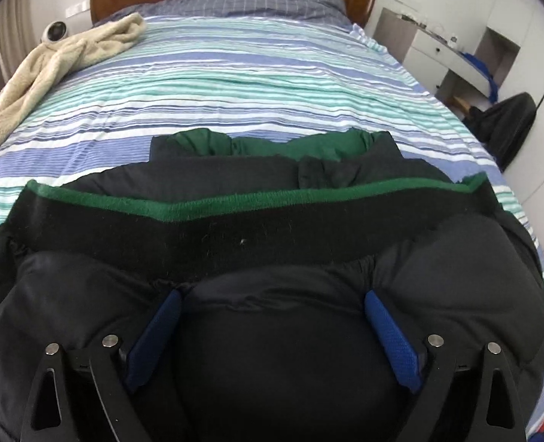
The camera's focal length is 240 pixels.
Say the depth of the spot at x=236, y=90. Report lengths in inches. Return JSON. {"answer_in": 11.8}
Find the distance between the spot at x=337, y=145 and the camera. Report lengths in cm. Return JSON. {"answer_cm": 19.5}
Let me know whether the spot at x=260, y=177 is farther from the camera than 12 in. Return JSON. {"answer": false}
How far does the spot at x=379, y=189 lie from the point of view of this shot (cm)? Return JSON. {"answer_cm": 11.8}
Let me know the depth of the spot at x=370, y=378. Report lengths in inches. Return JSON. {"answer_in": 2.9}
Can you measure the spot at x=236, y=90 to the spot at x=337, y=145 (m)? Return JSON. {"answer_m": 0.192}
